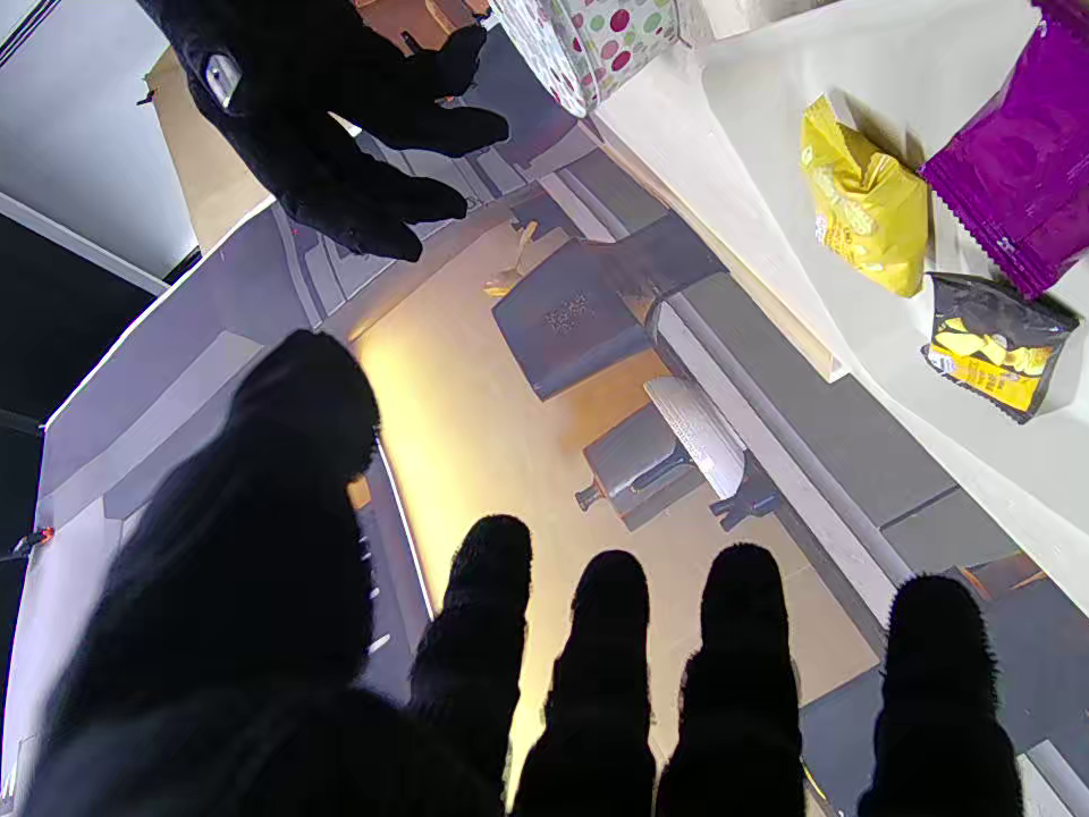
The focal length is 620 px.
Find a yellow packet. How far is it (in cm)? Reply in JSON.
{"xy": [868, 205], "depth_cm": 25.0}
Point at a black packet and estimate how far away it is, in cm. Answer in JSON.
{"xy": [996, 347], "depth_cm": 25.1}
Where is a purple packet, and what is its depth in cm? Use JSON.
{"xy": [1086, 137], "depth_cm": 15.5}
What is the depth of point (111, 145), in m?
2.304
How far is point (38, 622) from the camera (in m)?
0.891
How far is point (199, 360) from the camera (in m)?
0.999
